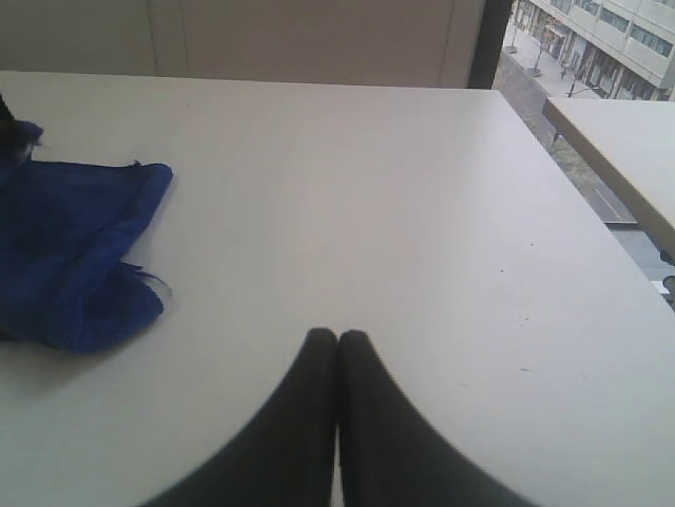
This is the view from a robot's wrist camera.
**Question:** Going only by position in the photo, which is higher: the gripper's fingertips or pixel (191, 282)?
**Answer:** In the photo, pixel (191, 282) appears higher than the gripper's fingertips.

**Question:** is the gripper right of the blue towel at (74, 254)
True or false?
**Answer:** true

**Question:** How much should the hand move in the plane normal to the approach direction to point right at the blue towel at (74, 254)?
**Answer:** The gripper should go 7.3 in to the left and 3.0 in down.

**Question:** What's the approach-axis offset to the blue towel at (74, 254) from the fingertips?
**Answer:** Looks like 9.8 in.

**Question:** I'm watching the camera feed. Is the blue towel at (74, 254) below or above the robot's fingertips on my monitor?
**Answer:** The blue towel at (74, 254) appears above the robot's fingertips in the 2D image.

